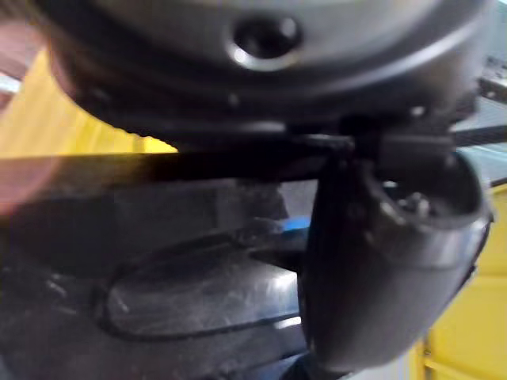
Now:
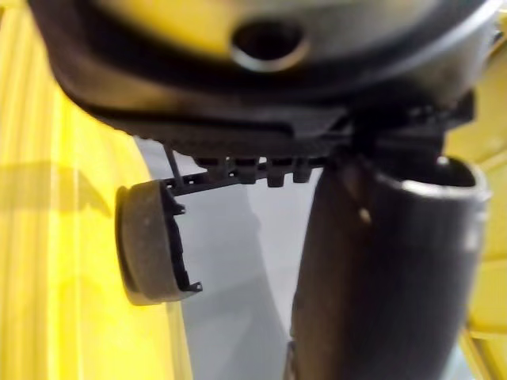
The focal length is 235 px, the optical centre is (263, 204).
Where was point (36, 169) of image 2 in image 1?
[84, 134]
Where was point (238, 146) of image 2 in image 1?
on the gripper
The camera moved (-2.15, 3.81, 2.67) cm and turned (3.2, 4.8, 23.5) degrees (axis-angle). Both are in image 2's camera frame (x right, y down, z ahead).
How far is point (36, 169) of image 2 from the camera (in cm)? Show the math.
In image 1: (84, 134)
Lens distortion: small
Corrected for the turn = (84, 134) rotated by (-3.2, -4.8, -23.5) degrees = (41, 229)
Disparity in y = 229 - 169 = 60 px
Pixels from centre = 229 - 204 = 25 px
Depth = (focal length * move down - pixels from centre * move ahead) / disparity = (235 * 3.81 - 25 * 2.67) / 60 = (895.35 - 66.75) / 60 = 828.6 / 60 = 13.8 cm
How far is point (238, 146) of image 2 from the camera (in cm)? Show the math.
In image 1: it moves with the camera, so can't triangulate
Depth: about 5.9 cm
